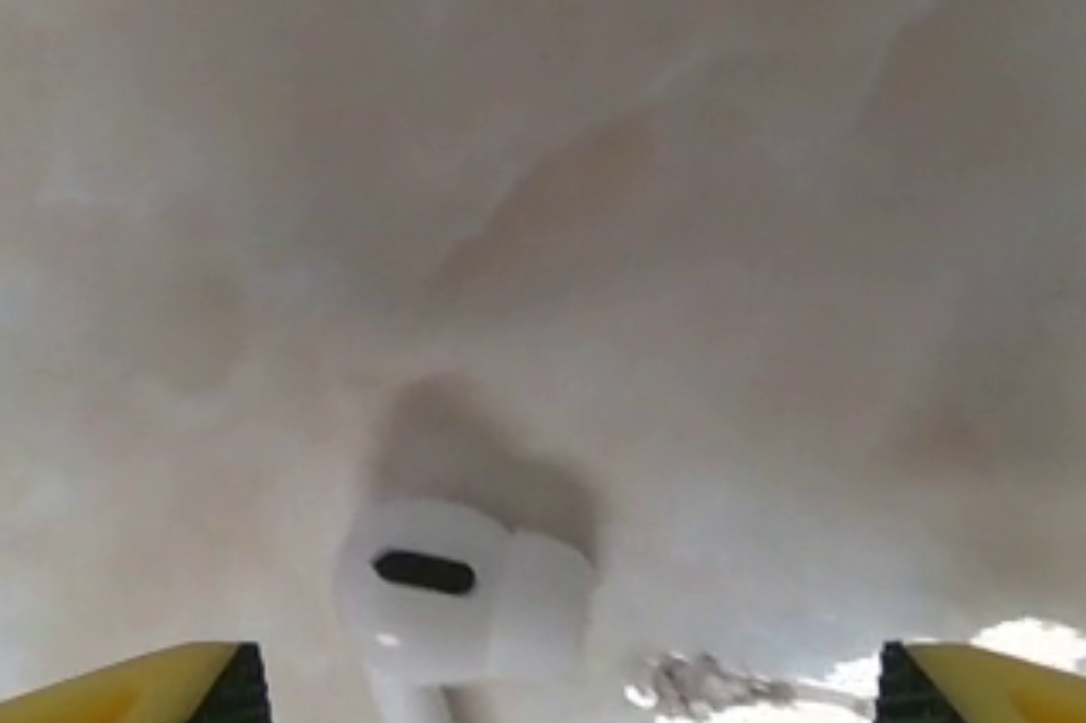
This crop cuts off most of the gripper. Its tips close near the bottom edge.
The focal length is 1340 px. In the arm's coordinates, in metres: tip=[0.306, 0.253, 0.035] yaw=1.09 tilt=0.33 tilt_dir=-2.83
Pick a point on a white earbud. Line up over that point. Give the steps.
White earbud: at (439, 616)
Going straight down, the gripper lands at: (642, 541)
Error right in the image ≈ -0.018 m
Error up in the image ≈ -0.007 m
Image right, in the arm's axes = (cos(yaw), sin(yaw)) = (cos(1.09), sin(1.09)) = (0.462, 0.887)
Image up, in the arm's axes = (-sin(yaw), cos(yaw)) = (-0.887, 0.462)
Move = error right · image right + error up · image up = -0.018 · (0.462, 0.887) + (-0.007) · (-0.887, 0.462) = (-0.002, -0.019) m
New position = tip + move = (0.306, 0.253) + (-0.002, -0.019) = (0.304, 0.234) m
Distance to move = √((-0.002)² + (-0.019)²) = 0.019 m
Lined up before moving (within 0.02 m)? 0.019 < 0.02, so yes
